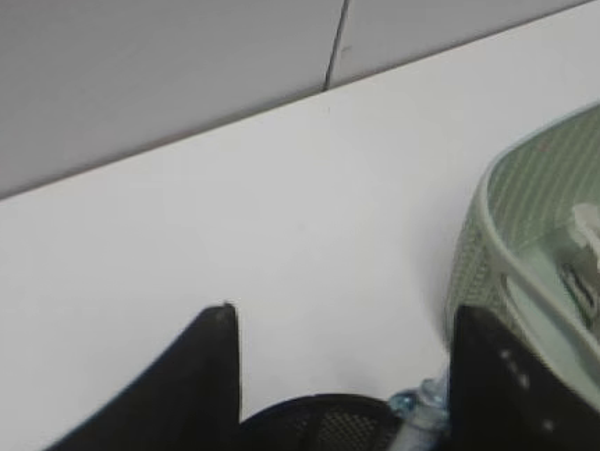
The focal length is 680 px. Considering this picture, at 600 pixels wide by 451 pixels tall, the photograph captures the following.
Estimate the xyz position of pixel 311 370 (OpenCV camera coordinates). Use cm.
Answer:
(0.5, 5.8, 28.1)

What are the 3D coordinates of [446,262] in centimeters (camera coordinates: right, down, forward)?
(6.8, 1.7, 32.0)

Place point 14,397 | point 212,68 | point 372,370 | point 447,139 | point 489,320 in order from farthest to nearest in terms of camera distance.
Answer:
point 447,139, point 212,68, point 372,370, point 14,397, point 489,320

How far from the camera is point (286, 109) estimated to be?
0.359 meters

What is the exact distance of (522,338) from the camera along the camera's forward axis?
0.221 m

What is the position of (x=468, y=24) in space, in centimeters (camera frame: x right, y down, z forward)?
(10.2, -12.1, 40.3)

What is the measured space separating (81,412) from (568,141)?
0.212 m

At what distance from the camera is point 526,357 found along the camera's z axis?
3.87 inches

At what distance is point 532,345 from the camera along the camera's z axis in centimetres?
21.5

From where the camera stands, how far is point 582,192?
1.042 feet

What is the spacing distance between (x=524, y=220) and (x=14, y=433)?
218mm

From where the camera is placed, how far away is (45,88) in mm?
271

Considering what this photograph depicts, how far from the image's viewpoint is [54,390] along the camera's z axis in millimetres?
263

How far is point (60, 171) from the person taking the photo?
31.4 centimetres

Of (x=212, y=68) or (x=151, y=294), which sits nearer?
(x=151, y=294)

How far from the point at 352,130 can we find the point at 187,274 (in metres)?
0.121

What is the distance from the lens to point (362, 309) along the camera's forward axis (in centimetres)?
29.9

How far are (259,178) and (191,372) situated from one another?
0.784 feet

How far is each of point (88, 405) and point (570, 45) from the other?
0.351 m

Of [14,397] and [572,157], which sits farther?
[572,157]

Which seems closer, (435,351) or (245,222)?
(435,351)

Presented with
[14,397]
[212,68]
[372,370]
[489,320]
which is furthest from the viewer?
[212,68]

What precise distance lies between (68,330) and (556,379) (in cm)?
22.2
